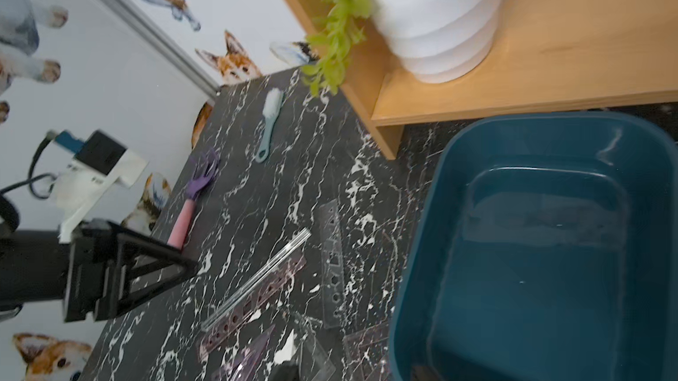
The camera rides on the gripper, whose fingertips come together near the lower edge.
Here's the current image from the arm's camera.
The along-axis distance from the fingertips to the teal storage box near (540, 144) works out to 21.5 centimetres.
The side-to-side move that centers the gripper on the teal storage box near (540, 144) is 17.2 centimetres to the right.
